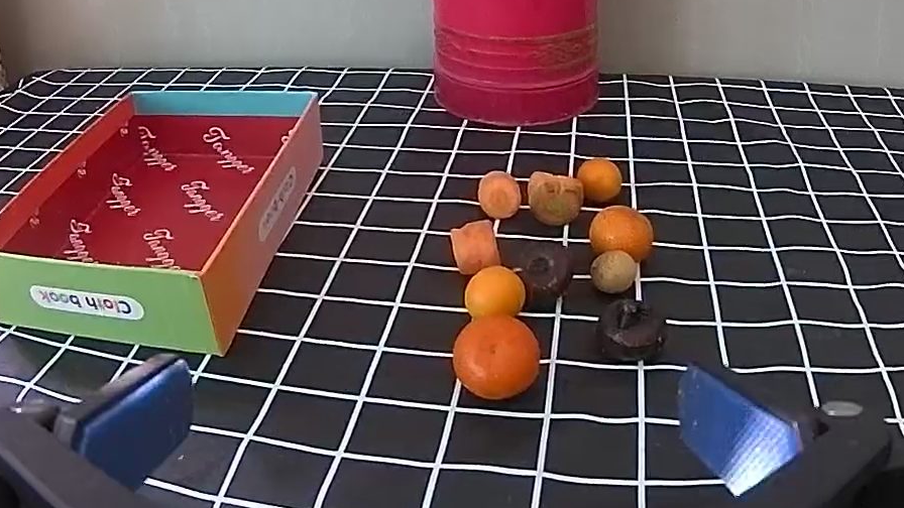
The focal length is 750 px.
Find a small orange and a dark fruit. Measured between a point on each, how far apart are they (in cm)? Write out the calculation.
Small orange: pixel (493, 355), depth ~ 34.9 cm
Dark fruit: pixel (628, 328), depth ~ 37.8 cm
Offset across the image ~ 7.3 cm
Depth offset = 37.8 - 34.9 = 2.9 cm
Distance = sqrt(offset across the image**2 + depth offset**2) = sqrt(7.3**2 + 2.9**2) = 7.9 cm
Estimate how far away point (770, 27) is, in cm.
69.0
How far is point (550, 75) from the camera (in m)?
0.62
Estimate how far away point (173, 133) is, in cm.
59.7
